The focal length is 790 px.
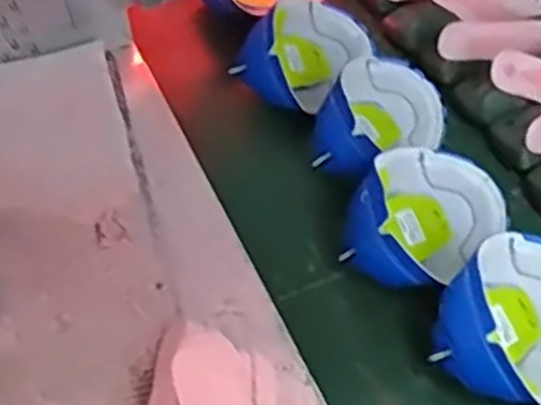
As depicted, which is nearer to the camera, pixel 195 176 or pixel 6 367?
pixel 6 367

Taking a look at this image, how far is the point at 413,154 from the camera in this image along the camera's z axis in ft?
2.534

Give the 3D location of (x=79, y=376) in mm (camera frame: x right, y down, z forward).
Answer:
(-162, 147, 670)

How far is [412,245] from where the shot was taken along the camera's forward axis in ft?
2.458

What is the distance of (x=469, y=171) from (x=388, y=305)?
0.517 feet

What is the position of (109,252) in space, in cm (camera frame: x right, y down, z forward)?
(-15.2, 4.7, 74.0)

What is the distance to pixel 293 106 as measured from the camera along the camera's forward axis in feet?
2.828

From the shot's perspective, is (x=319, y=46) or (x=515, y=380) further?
(x=319, y=46)

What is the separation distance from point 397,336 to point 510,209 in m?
0.194

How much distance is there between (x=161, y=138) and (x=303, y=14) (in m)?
0.234

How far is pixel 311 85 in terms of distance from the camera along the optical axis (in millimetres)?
908

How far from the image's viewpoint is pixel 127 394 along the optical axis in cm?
65.3

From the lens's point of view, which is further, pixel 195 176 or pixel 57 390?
pixel 195 176

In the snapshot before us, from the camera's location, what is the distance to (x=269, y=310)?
27.93 inches

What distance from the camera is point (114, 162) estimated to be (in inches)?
31.87

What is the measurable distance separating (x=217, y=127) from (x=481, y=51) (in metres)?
0.334

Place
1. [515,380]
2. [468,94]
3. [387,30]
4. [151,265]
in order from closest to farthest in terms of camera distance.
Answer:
[515,380] → [151,265] → [468,94] → [387,30]

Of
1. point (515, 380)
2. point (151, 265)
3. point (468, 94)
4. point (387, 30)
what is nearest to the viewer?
point (515, 380)

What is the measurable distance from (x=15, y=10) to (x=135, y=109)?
0.546ft

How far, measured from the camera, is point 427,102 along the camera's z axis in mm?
882

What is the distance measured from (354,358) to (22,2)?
507 mm

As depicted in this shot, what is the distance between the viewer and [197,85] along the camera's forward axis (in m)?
0.981

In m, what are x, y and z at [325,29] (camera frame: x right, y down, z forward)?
(0.065, -0.207, 0.929)
